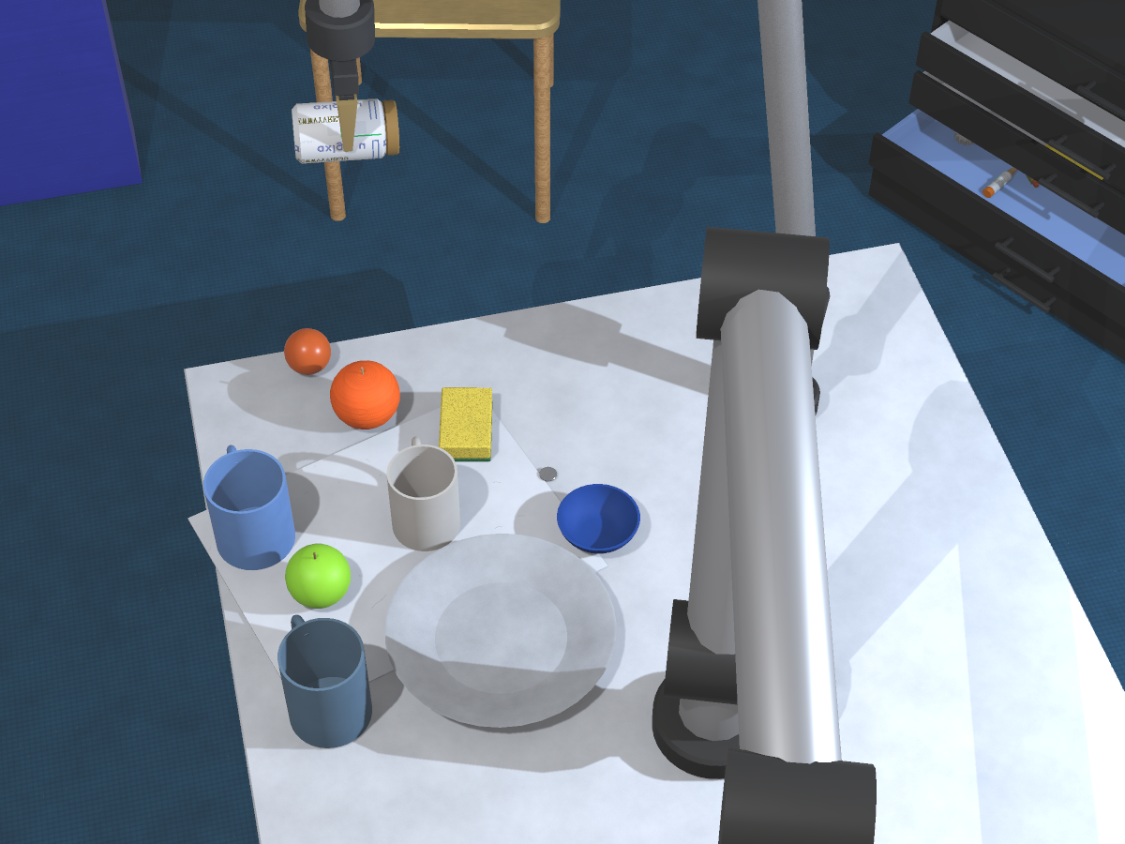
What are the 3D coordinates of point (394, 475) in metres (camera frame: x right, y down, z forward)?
(-0.189, 0.061, 2.172)

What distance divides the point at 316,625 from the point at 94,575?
1168mm

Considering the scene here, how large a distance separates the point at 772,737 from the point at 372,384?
957 mm

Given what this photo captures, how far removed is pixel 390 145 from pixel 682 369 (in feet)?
1.526

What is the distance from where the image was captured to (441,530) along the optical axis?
217.0cm

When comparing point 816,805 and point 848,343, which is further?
point 848,343

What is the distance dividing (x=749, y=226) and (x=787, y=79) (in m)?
1.643

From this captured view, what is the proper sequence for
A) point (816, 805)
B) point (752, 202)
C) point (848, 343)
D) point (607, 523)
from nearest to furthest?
point (816, 805), point (607, 523), point (848, 343), point (752, 202)

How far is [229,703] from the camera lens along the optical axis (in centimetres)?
291.3

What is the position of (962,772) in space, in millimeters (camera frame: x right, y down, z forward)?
(417, 365, 2016)

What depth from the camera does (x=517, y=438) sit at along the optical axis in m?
2.302

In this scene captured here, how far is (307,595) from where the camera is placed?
2100 millimetres

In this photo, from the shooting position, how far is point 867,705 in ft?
6.783

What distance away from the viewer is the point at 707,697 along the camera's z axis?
6.294ft

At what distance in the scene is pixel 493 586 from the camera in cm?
215.7

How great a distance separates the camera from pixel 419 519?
2.147 meters

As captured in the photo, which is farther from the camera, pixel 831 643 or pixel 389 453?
pixel 389 453
